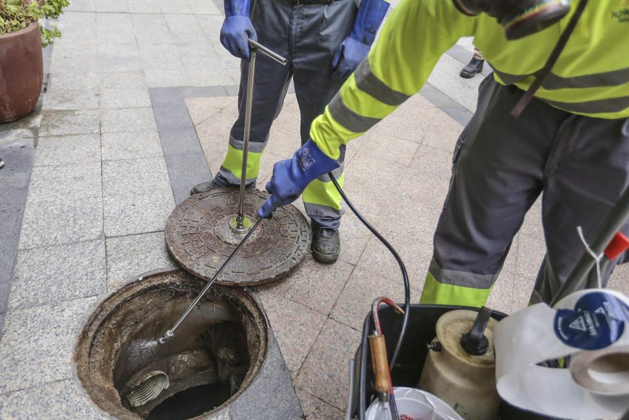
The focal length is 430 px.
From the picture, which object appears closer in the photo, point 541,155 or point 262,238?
point 541,155

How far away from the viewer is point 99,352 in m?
2.07

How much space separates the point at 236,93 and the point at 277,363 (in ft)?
9.97

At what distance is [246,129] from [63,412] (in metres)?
1.50

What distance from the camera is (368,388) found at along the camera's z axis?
4.22ft

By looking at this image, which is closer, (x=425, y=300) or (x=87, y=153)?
(x=425, y=300)

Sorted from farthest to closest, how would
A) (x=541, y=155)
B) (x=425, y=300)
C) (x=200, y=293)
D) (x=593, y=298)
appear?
(x=200, y=293), (x=425, y=300), (x=541, y=155), (x=593, y=298)

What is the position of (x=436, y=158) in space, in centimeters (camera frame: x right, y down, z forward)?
(106, -45, 373)

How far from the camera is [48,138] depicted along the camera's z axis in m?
3.28

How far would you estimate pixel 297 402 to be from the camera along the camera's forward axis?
1.85m

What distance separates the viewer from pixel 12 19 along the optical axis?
128 inches

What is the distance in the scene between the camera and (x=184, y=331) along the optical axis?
250 centimetres

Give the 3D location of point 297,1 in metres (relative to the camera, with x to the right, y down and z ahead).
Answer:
(-0.09, -1.08, 2.21)

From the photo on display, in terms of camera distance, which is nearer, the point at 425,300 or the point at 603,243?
the point at 603,243

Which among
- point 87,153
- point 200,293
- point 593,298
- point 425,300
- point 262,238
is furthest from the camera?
point 87,153

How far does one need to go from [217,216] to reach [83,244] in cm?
76

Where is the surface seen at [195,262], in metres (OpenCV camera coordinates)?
(-0.64, 0.28, 2.32)

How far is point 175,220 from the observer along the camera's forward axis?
257 cm

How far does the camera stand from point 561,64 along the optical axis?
1.10 m

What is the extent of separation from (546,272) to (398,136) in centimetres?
257

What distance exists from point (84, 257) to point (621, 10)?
250 centimetres

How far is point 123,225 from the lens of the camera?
2.59 metres

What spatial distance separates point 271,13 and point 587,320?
208 cm
